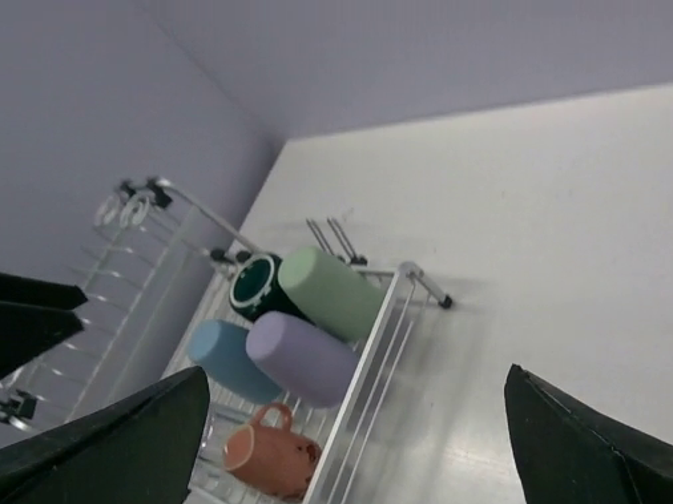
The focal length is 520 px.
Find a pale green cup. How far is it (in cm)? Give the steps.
Position in the image: (333, 295)
Endpoints: (310, 318), (347, 266)
Span in pixels = √((347 − 310)² + (318 − 266)²) = 64 px
True span ≈ 6.7 cm
Distance = focal length × true span ÷ span in pixels = 520 × 6.7 ÷ 64 = 54.4 cm
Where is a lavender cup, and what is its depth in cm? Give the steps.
Position in the image: (313, 365)
Endpoints: (283, 387), (316, 329)
Span in pixels = √((316 − 283)² + (387 − 329)²) = 67 px
True span ≈ 6.6 cm
Distance = focal length × true span ÷ span in pixels = 520 × 6.6 ÷ 67 = 51.2 cm
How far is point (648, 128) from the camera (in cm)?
55.8
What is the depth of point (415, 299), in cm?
62.8
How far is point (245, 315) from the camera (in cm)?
58.7
